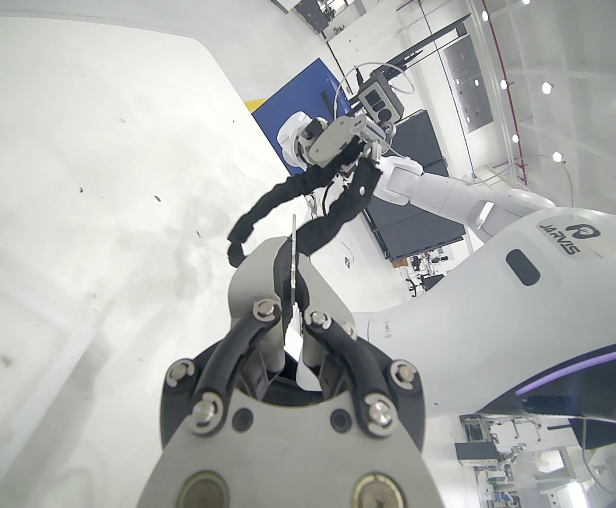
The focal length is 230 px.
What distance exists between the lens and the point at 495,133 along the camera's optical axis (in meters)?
4.646

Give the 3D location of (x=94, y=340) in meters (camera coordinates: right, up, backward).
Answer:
(-0.210, -0.088, -0.230)

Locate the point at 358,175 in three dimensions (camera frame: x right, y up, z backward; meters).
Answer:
(0.066, 0.084, -0.236)

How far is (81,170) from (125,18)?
1755 mm

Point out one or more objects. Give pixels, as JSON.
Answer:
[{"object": "thin metal key", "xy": [293, 240]}, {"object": "black cable", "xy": [337, 212]}]

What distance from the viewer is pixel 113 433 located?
0.705 ft

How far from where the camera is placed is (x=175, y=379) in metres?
0.069

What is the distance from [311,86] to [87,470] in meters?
1.351

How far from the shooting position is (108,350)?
237 millimetres

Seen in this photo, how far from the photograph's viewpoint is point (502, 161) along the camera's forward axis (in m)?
4.912

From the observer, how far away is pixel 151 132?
382 millimetres

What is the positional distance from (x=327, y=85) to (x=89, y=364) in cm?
126.7

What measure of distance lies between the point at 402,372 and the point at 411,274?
20.104 ft

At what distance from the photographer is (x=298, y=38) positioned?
15.942 feet

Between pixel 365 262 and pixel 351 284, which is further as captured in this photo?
pixel 365 262

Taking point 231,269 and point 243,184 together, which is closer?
point 231,269

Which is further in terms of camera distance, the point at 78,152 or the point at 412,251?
the point at 412,251

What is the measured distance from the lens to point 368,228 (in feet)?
15.631
